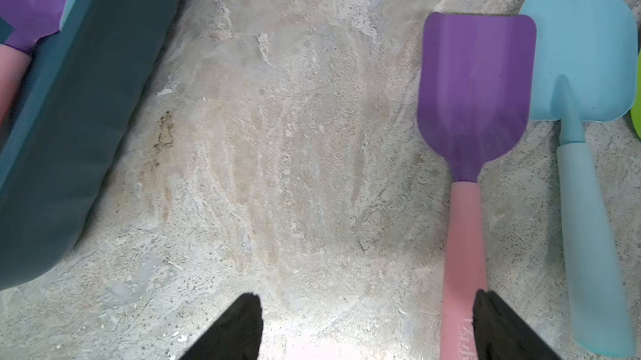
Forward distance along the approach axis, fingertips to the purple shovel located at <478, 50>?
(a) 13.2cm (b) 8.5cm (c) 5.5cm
(a) 13.2cm

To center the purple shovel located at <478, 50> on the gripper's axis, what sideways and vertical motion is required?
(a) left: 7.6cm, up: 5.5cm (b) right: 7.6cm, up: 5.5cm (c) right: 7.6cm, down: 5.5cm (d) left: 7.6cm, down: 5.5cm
(b) right: 7.6cm, up: 5.5cm

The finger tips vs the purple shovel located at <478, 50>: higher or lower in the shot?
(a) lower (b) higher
(a) lower

